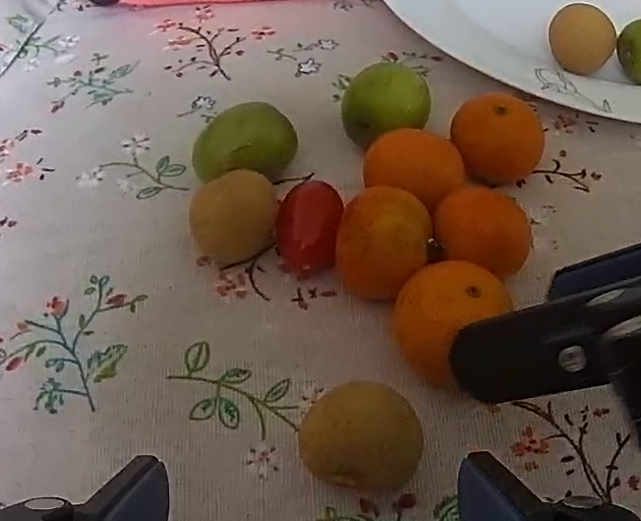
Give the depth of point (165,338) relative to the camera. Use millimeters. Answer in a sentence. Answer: The depth is 211 mm.
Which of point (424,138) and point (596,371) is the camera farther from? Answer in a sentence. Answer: Point (424,138) is farther.
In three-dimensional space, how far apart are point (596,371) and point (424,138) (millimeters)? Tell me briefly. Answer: Around 113 mm.
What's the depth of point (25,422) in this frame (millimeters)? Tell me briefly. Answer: Approximately 195 mm.
